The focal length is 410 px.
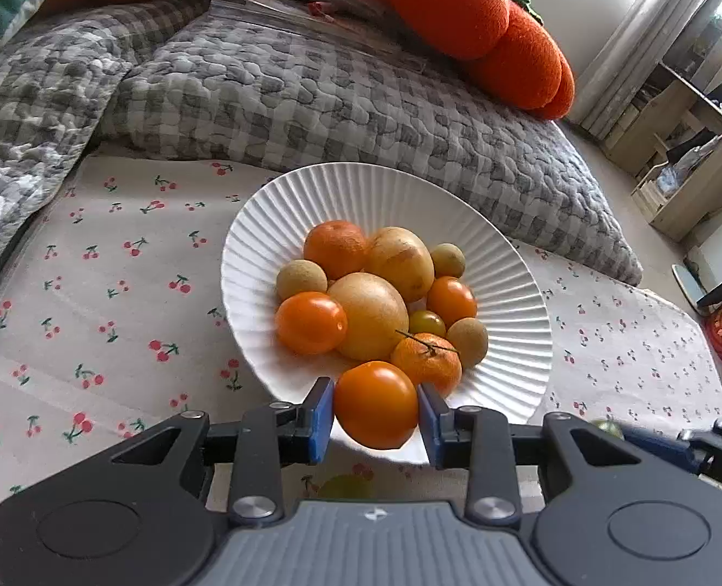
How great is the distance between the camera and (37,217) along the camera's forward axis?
0.696 feet

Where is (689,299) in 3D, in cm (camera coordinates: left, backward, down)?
(-136.0, -128.1, 2.6)

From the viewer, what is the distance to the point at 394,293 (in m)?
0.219

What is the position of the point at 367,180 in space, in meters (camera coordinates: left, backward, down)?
(-0.004, -0.284, -0.081)

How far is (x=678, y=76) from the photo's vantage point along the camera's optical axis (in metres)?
1.403

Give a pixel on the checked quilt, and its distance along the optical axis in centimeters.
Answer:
(333, 87), 30.3 centimeters

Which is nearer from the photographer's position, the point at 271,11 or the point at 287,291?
the point at 287,291

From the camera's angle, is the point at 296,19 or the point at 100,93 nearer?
the point at 100,93

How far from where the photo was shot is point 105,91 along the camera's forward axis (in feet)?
0.750

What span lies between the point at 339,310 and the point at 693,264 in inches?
82.15

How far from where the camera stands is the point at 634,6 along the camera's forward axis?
4.476ft

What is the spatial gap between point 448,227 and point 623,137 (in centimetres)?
222.6

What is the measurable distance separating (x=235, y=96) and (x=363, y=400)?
0.813 ft

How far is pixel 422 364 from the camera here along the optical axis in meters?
0.196

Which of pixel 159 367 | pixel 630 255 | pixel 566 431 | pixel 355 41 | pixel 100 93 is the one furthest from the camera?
pixel 630 255

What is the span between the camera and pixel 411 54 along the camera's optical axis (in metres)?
0.402

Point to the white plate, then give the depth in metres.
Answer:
(518,299), 0.268 metres

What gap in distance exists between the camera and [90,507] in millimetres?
51

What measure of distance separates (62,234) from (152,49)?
240 mm
